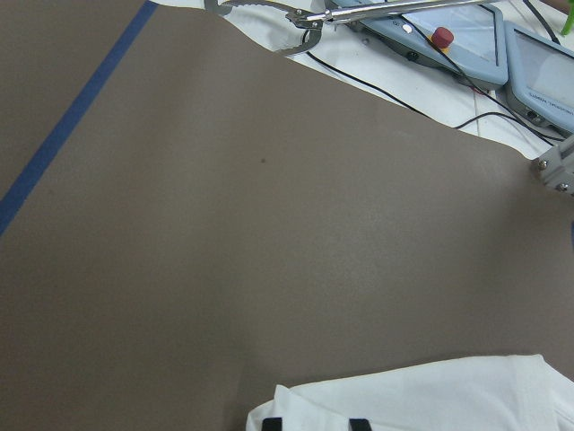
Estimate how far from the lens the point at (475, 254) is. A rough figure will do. Approx. 0.31 m.
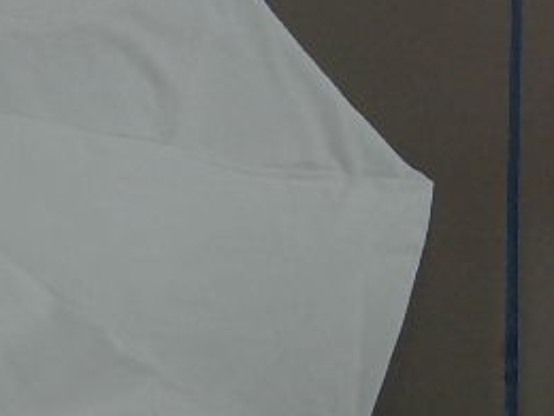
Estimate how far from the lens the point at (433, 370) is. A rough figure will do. Approx. 0.50 m.
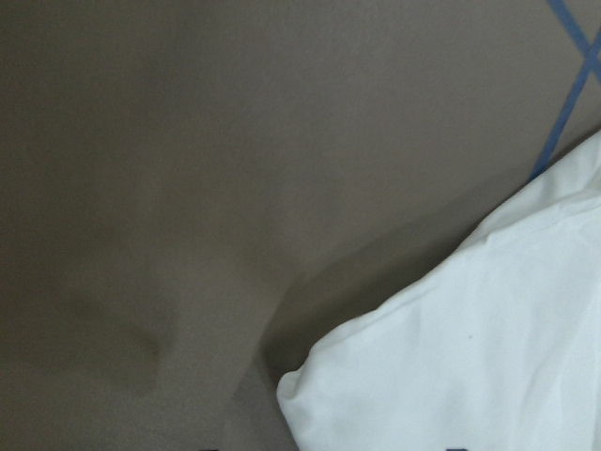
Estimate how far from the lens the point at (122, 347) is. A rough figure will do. Approx. 0.16 m.
